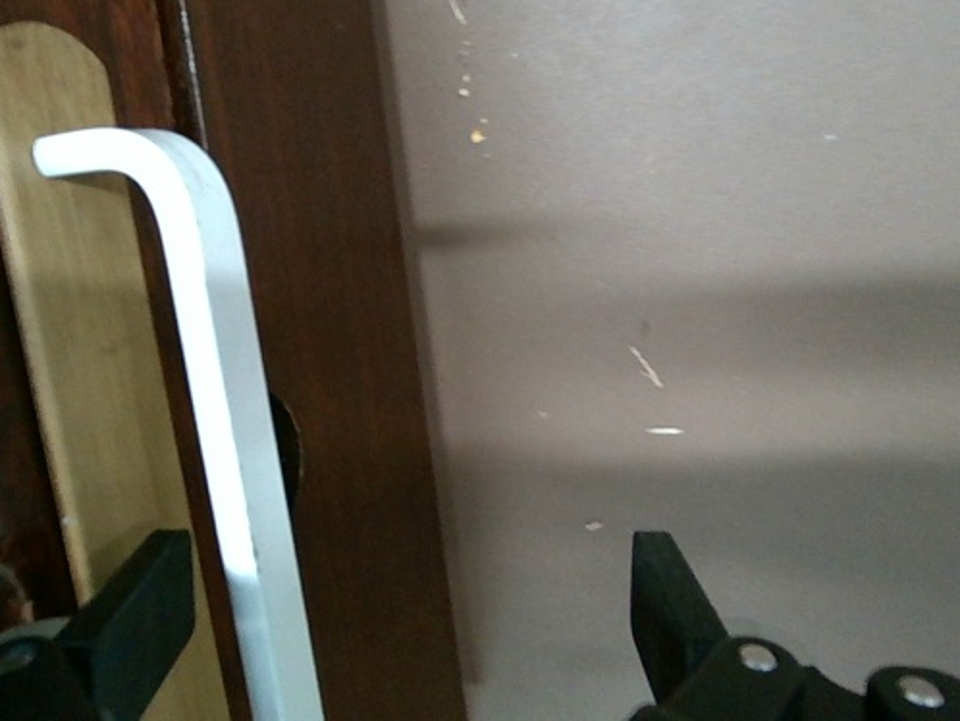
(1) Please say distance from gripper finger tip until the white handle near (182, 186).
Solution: 9.3 centimeters
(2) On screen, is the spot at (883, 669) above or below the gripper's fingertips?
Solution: below
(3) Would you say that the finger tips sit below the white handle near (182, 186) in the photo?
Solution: yes
